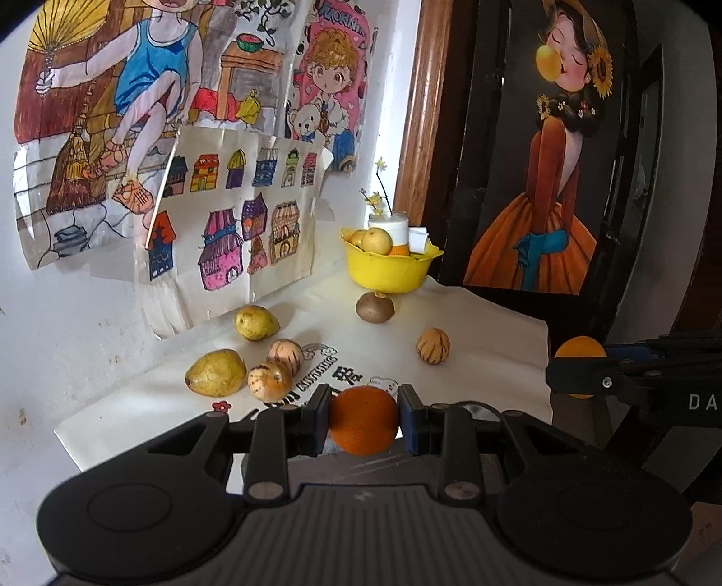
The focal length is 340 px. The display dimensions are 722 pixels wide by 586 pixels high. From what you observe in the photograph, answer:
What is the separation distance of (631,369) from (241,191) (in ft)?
1.534

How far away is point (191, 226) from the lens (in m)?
0.370

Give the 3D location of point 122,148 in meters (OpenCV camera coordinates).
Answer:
(-0.248, -0.169, 0.247)

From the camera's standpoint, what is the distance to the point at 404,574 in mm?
38

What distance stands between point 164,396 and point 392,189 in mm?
647

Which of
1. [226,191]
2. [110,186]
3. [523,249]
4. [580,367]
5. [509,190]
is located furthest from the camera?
[523,249]

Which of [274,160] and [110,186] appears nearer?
[110,186]

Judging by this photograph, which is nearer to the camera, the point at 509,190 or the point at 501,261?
the point at 509,190

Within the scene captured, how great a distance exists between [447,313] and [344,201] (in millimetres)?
322

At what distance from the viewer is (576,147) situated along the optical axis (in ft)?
2.922

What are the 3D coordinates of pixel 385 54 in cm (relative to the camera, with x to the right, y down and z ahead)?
(5.0, -60.2, 60.7)

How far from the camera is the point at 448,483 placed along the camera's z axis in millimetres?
61

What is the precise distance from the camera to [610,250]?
1.131m

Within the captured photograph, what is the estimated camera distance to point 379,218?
64.3 cm

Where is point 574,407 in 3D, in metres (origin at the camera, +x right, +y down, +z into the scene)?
(1.012, 0.456, 1.334)

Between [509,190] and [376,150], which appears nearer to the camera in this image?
[376,150]

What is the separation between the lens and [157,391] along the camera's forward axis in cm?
34.1

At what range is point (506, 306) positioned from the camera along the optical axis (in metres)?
1.140

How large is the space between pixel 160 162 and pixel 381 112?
569 millimetres

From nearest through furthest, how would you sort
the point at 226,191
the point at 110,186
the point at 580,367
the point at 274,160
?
the point at 580,367 → the point at 110,186 → the point at 226,191 → the point at 274,160

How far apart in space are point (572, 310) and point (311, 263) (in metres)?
1.152

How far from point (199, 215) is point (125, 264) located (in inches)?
4.53

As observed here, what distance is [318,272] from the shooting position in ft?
2.270
